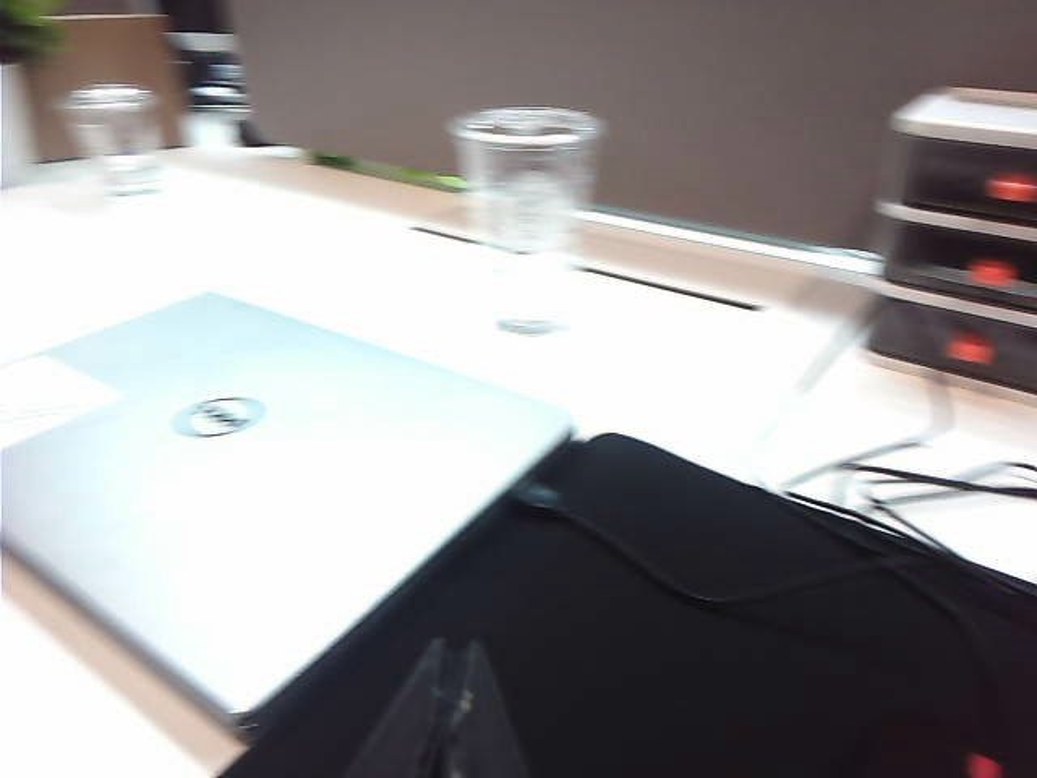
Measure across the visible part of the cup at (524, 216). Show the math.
Real size ~ 15.0 cm
Edges: (524, 107), (524, 333)
Apparent size = 333 - 107 = 226 px
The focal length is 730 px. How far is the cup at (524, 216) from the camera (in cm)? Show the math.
Distance from the camera = focal length * real size / apparent size = 730 * 15.0 / 226 = 48.5 cm
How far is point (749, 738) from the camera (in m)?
0.25
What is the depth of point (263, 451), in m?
0.37
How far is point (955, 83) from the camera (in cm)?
54.0
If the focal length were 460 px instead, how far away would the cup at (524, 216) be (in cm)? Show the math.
Distance from the camera = focal length * real size / apparent size = 460 * 15.0 / 226 = 30.5 cm
